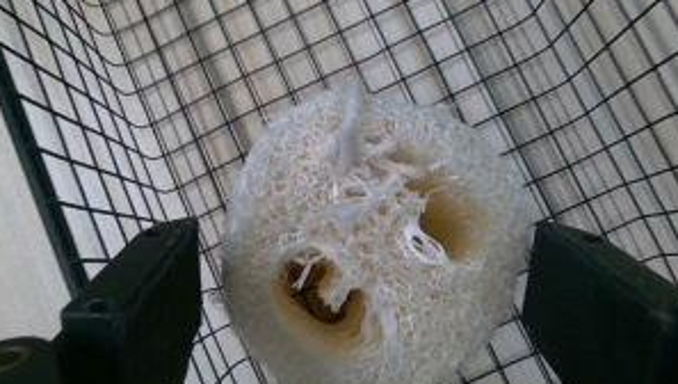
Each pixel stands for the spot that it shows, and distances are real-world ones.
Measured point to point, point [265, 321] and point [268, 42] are 0.130 meters apart.
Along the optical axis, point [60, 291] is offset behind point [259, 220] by 0.100 meters.
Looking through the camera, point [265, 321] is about 0.080 meters away.
